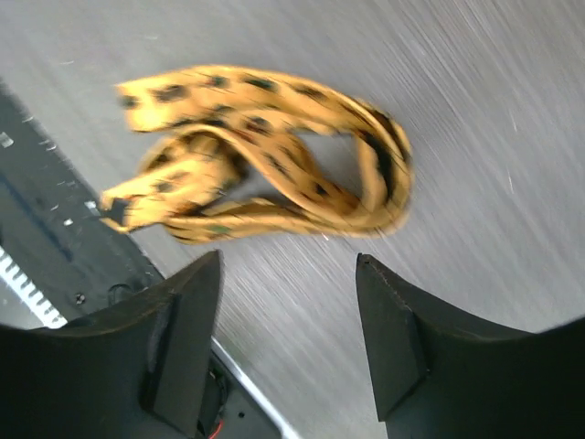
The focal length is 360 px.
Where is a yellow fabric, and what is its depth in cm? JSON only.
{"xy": [232, 118], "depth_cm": 28.1}
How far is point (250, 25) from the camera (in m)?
0.283
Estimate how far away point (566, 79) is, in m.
0.278
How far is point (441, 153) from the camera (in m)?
0.293
